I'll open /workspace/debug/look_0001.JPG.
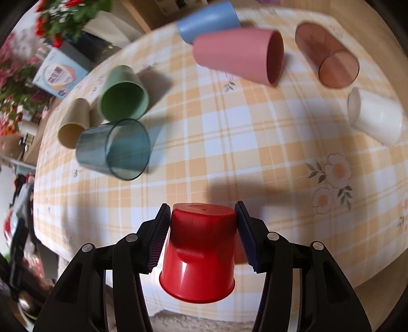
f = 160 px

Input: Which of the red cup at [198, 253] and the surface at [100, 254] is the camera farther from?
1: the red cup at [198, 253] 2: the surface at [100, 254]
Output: 1
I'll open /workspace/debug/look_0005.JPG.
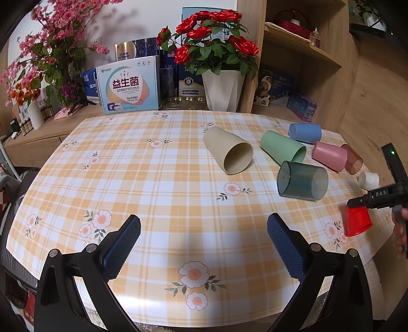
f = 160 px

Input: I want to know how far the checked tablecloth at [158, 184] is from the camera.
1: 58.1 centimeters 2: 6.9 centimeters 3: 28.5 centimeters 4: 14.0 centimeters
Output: 3
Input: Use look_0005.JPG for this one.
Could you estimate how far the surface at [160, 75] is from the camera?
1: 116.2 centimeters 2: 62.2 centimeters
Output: 2
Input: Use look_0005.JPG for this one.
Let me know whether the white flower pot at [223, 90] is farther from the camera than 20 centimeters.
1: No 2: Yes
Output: 2
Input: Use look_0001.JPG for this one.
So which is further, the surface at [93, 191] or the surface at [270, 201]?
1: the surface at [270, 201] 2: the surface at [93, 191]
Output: 2
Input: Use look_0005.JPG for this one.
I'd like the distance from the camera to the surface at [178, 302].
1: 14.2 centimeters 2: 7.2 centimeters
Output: 1
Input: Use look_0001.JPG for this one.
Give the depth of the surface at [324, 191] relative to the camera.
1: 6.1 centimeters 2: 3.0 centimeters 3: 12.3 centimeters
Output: 3
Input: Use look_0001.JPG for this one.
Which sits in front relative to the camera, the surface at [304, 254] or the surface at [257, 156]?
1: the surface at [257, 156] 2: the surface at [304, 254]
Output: 2
